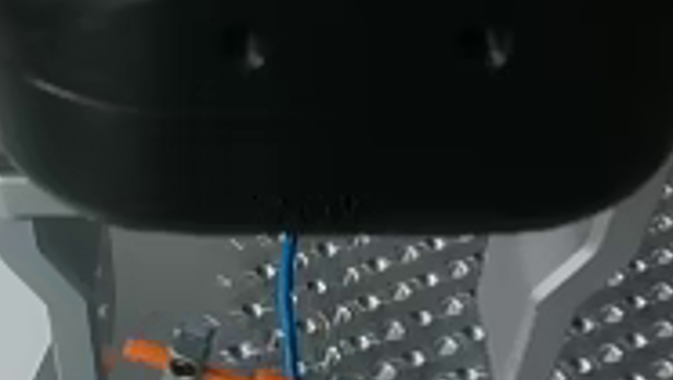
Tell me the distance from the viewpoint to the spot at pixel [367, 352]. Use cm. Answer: 39.0 cm
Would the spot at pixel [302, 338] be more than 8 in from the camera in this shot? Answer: yes
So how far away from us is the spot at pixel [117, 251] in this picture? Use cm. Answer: 39.9 cm
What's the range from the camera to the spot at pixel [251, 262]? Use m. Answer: 0.409 m
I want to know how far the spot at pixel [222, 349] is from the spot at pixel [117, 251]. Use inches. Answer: 2.2 in
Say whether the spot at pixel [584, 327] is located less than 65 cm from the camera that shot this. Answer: yes
